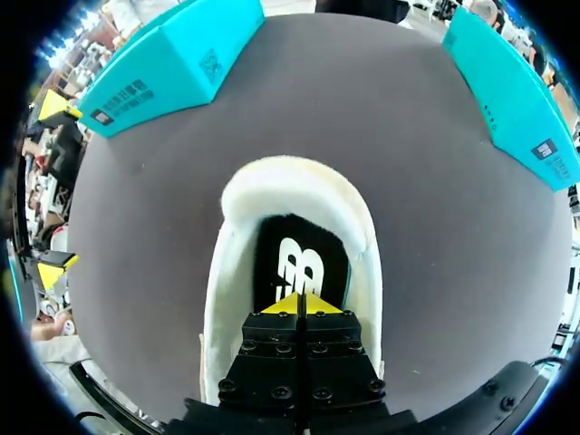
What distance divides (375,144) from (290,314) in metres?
0.169

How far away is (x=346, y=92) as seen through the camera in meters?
0.182

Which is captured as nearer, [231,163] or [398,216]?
[398,216]

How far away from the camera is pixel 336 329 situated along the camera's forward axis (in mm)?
73

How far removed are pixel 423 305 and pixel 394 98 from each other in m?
0.235

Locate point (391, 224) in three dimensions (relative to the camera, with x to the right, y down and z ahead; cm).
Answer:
(8.0, 0.1, 16.0)

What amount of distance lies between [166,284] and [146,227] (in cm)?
7.8

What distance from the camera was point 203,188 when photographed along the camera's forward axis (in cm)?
18.1

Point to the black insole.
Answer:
[299,263]

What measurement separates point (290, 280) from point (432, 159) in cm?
18.7

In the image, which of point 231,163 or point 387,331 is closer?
point 387,331

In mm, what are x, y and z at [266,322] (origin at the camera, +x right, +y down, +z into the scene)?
(-16, 46, 78)

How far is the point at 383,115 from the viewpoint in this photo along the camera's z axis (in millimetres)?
175

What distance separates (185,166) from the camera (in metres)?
0.188

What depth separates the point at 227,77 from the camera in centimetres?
20.5

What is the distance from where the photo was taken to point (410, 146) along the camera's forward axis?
0.167m

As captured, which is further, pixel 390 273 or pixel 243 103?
pixel 243 103

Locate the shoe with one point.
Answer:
(282, 181)

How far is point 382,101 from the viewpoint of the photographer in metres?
0.177
